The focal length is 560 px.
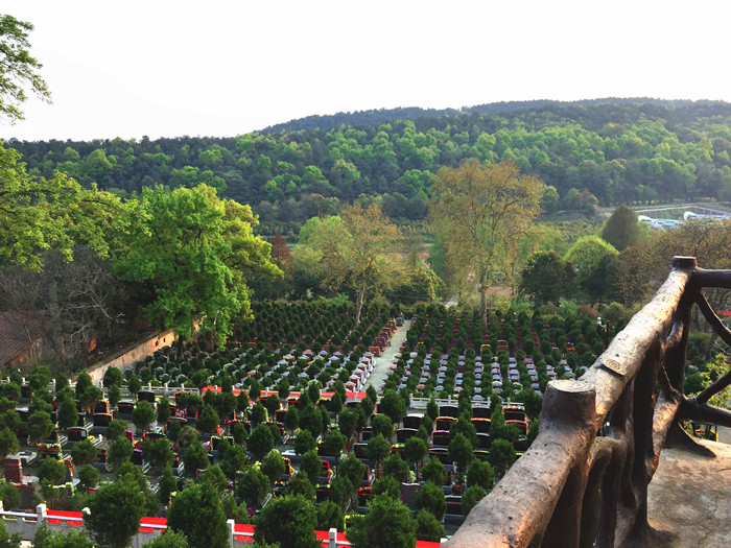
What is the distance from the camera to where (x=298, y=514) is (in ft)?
32.6

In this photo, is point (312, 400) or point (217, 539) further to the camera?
point (312, 400)

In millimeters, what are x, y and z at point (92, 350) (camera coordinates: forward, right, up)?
(27953, -13676, -3818)

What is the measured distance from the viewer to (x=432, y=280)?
40.3 m

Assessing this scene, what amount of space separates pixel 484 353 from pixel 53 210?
18708 millimetres

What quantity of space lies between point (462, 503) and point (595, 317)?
78.1ft

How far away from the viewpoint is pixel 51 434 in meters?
17.0

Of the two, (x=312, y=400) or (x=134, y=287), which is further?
(x=134, y=287)

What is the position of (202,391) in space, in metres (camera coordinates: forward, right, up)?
(20.97, -6.14, -4.43)

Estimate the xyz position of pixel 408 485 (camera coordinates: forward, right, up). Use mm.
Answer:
(13336, 1035, -5065)

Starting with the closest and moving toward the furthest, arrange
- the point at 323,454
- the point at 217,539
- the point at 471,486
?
the point at 217,539, the point at 471,486, the point at 323,454

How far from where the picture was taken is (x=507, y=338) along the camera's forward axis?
94.2ft

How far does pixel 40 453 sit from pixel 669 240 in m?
29.9

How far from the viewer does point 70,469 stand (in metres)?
15.2

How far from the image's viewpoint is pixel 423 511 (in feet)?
36.7

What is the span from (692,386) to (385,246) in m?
20.6

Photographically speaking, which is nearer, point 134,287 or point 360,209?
point 134,287

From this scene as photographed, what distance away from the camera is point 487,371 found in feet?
76.9

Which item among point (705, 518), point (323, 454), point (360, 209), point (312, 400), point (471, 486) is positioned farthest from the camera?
point (360, 209)

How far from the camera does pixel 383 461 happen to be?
1373cm

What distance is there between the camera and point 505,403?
19.4 metres

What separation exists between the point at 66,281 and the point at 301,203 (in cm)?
5320

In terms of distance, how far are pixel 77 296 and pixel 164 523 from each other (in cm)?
1665
